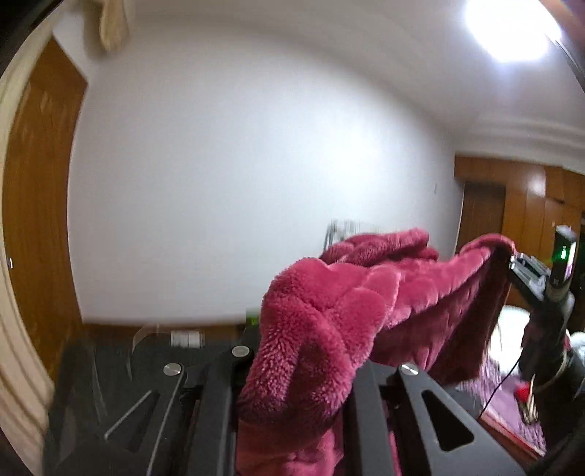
### Pixel [467, 208] vs pixel [184, 74]: how much deeper into the scene is the first (cm)? Number only.
173

